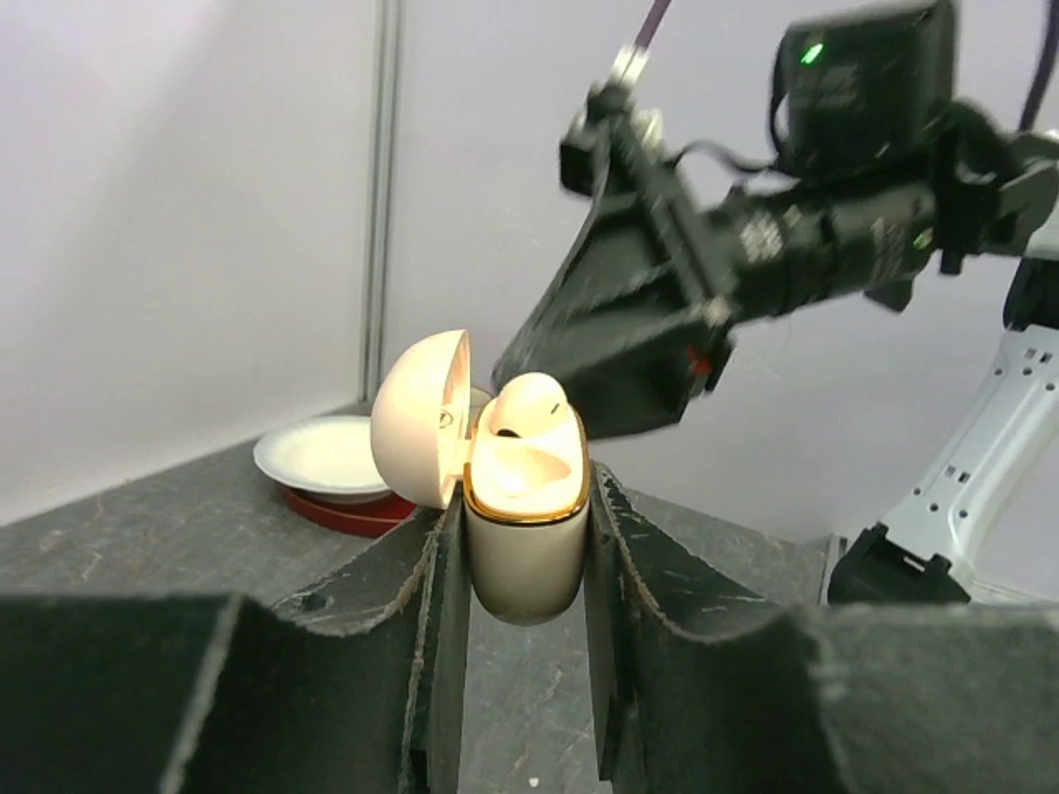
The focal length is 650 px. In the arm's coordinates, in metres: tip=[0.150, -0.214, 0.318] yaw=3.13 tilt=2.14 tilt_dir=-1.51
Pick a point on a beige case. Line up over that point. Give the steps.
Beige case: pixel (527, 480)
Spot straight below the gripper: below the picture
Gap right in the picture ≈ -0.002 m
Gap up in the picture ≈ -0.032 m (measured parallel to the ground, though from here the point appears above the landing spot)
Picture right, in the arm's axes = (cos(yaw), sin(yaw)) = (cos(3.13), sin(3.13)) = (-1.000, 0.012)
Picture up, in the arm's axes = (-sin(yaw), cos(yaw)) = (-0.012, -1.000)
Move = gap right · picture right + gap up · picture up = -0.002 · (-1.000, 0.012) + (-0.032) · (-0.012, -1.000) = (0.002, 0.032) m
New position = tip + move = (0.150, -0.214) + (0.002, 0.032) = (0.152, -0.182) m
Length of the move = √(0.002² + 0.032²) = 0.032 m
Lined up to begin with (within 0.02 m)? 0.032 ≥ 0.02, so no
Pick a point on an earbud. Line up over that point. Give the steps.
Earbud: pixel (531, 406)
Spot straight below the gripper: below the picture
Gap right in the picture ≈ -0.002 m
Gap up in the picture ≈ -0.016 m (measured parallel to the ground, though from here the point appears above the landing spot)
Picture right, in the arm's axes = (cos(yaw), sin(yaw)) = (cos(3.13), sin(3.13)) = (-1.000, 0.012)
Picture up, in the arm's axes = (-sin(yaw), cos(yaw)) = (-0.012, -1.000)
Move = gap right · picture right + gap up · picture up = -0.002 · (-1.000, 0.012) + (-0.016) · (-0.012, -1.000) = (0.002, 0.016) m
New position = tip + move = (0.150, -0.214) + (0.002, 0.016) = (0.152, -0.198) m
Length of the move = √(0.002² + 0.016²) = 0.016 m
Lined up to begin with (within 0.02 m)? 0.016 < 0.02, so yes
